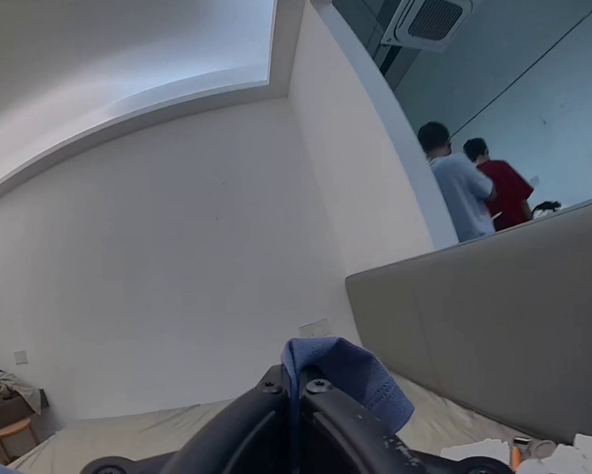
The spot at column 266, row 222 is how far from the camera? ~5.1 feet
The spot at column 426, row 69 or the spot at column 485, row 293: which one is farther away from the camera? the spot at column 426, row 69
camera to the spot at column 260, row 226 distance pls ~5.1 feet
Distance of the spot at column 184, row 366 from the lens? ~4.3 feet
Estimate, in the real 3D scene, the distance from the spot at column 184, row 366 to the spot at column 266, row 222. ~3.2 feet
